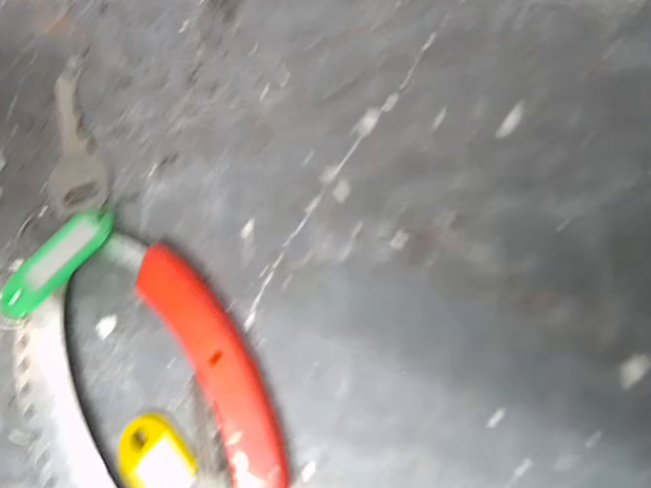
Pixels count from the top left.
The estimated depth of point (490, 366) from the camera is 17.5cm.
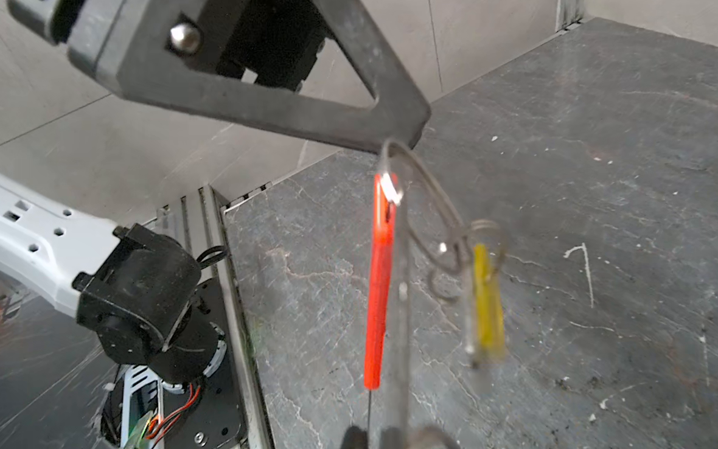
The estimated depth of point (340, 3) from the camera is 10.7cm.
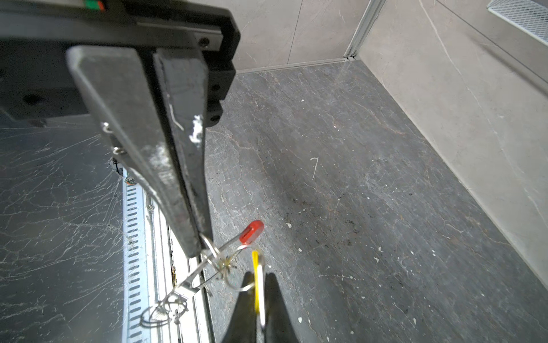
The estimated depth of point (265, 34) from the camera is 64.7cm.
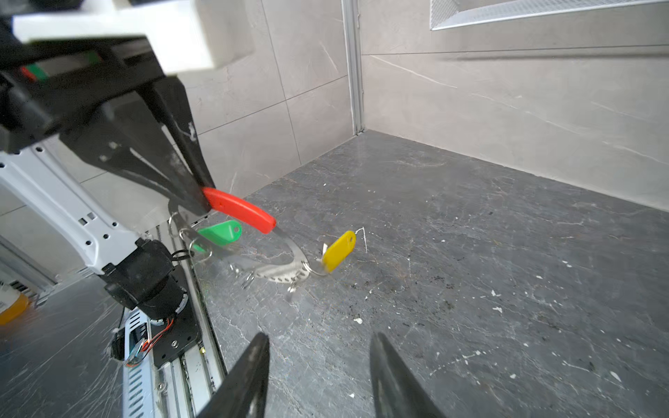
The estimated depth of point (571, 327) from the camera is 30.3cm.
